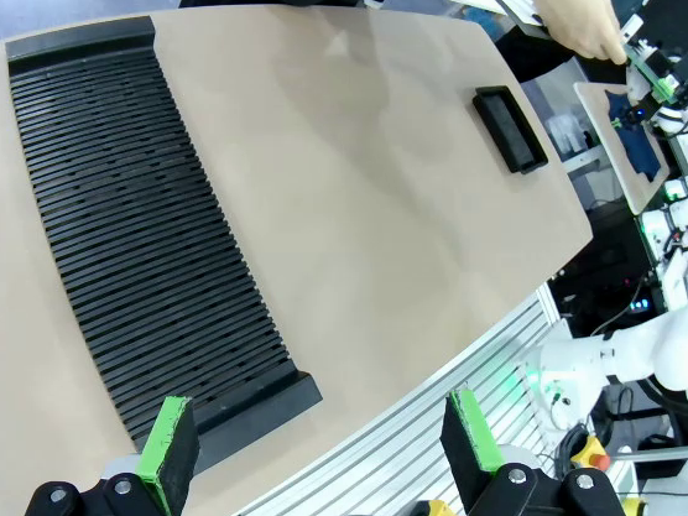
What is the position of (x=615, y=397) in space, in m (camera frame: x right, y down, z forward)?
(1.782, 0.883, 2.455)

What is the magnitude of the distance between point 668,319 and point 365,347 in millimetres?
637

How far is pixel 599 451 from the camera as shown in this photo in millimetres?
898

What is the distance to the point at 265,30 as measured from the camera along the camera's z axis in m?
0.588

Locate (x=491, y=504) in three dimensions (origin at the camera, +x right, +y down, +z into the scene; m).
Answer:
(0.032, 0.052, 0.082)

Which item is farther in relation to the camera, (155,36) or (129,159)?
(155,36)

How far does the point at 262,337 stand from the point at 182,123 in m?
0.246

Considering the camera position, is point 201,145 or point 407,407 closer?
point 201,145

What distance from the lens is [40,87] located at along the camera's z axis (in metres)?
0.371

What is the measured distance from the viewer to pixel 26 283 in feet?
1.101

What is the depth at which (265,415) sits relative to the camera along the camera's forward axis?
384mm

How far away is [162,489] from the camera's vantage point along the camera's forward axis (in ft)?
0.312

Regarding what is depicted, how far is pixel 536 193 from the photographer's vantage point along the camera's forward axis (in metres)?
0.852

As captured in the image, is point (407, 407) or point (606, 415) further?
point (606, 415)

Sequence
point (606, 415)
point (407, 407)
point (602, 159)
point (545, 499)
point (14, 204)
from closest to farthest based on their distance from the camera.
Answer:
point (545, 499), point (14, 204), point (407, 407), point (602, 159), point (606, 415)

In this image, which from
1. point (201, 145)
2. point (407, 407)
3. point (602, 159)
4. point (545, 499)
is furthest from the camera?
point (602, 159)

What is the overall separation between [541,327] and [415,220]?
54.5 centimetres

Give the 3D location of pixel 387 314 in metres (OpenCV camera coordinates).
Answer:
(0.055, 0.071, 0.554)

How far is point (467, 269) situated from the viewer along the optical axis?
0.663 metres

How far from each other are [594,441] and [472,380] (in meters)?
0.448

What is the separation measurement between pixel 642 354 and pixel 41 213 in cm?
98.6

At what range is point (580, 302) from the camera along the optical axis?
90.71 inches

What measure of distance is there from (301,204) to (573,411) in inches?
31.21
